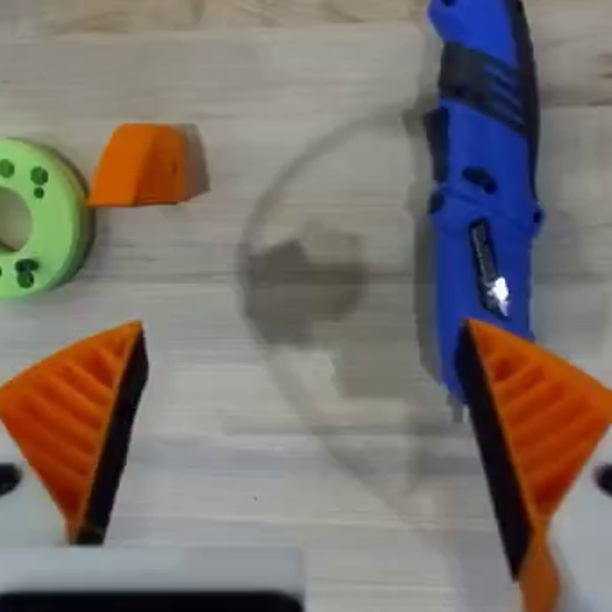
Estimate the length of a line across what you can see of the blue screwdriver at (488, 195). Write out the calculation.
Real span ≈ 5.0 cm
Edge pixels: (430, 197), (535, 195)
Apparent span = √((535 - 430)² + (197 - 195)²) = 105 px
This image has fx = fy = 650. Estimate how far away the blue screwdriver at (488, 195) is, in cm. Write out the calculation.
Depth = focal length × real span / apparent span = 650 × 5.0 / 105 = 31.0 cm
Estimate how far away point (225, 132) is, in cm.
35.7
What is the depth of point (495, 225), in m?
0.31
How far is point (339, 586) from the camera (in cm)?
39.9
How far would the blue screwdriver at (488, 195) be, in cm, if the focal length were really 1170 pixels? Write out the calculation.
Depth = focal length × real span / apparent span = 1170 × 5.0 / 105 = 55.7 cm
